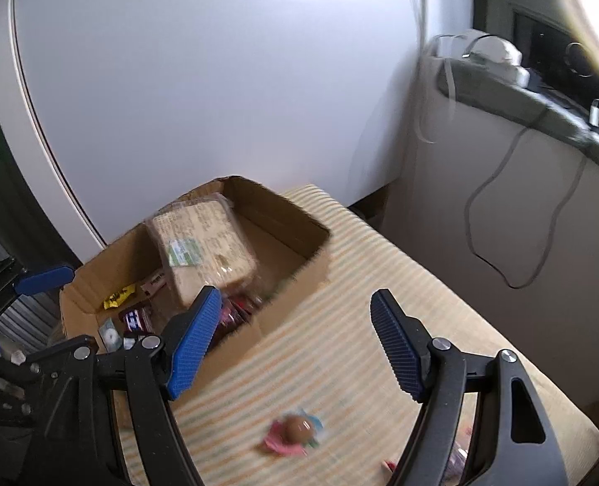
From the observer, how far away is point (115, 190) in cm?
23.1

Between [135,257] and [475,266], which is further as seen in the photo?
[475,266]

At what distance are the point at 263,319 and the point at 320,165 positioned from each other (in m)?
0.30

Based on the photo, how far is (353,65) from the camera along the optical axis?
319 millimetres

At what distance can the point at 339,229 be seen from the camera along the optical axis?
1.029 ft

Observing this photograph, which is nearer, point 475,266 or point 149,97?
point 149,97

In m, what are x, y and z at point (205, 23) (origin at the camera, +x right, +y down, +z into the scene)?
(-0.097, -0.223, 0.176)

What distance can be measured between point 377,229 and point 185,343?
719 millimetres

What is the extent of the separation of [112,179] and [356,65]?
14.76 inches

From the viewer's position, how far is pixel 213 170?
30.3cm

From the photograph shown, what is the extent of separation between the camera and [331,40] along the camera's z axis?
270 mm

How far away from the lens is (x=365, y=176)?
1.676 ft

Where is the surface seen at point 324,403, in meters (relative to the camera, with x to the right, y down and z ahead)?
(0.022, 0.135, 0.185)

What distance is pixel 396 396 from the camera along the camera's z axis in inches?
7.14

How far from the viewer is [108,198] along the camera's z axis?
23.1 centimetres

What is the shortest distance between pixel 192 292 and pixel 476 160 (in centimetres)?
50.5

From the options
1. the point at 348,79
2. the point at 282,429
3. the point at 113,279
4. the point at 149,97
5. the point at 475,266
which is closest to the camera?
the point at 282,429

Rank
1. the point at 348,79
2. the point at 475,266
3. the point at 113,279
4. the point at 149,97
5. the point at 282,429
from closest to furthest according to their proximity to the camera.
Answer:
1. the point at 282,429
2. the point at 149,97
3. the point at 113,279
4. the point at 348,79
5. the point at 475,266

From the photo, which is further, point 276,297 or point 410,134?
point 410,134

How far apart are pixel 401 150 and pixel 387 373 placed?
1.618 ft

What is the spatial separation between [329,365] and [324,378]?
0.01 meters

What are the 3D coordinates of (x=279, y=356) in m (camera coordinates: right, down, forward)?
(-0.018, 0.103, 0.215)

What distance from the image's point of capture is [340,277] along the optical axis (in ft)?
0.88
